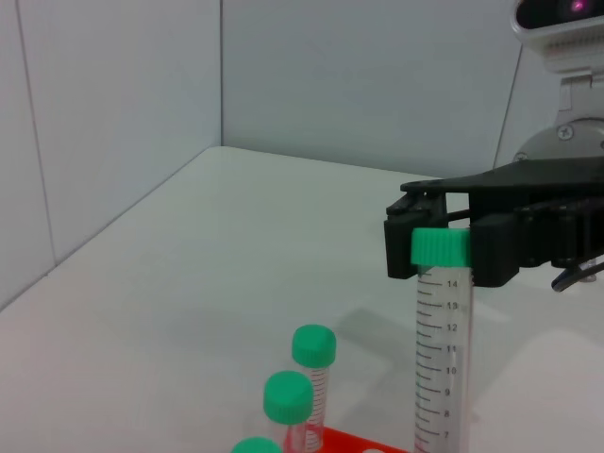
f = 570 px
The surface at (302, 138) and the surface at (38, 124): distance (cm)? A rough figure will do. 41
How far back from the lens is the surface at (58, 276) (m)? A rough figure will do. 0.50
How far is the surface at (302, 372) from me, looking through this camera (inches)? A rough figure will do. 11
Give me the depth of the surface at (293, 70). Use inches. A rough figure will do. 30
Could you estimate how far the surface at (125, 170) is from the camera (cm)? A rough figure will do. 60
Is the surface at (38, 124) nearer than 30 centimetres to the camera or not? No
